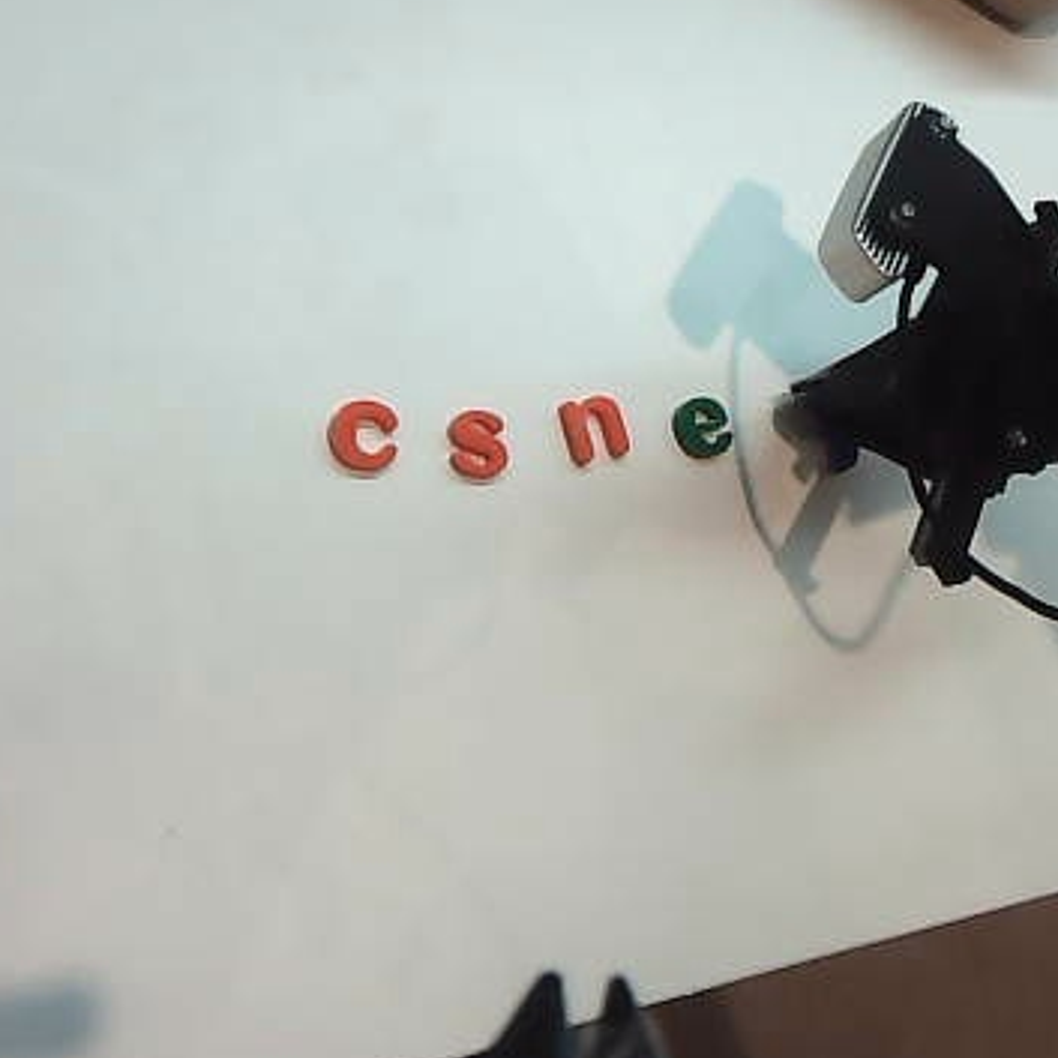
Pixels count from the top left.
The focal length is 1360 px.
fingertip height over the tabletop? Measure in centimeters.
34.9
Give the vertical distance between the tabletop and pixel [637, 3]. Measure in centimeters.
0.0
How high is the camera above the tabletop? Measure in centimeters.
44.3
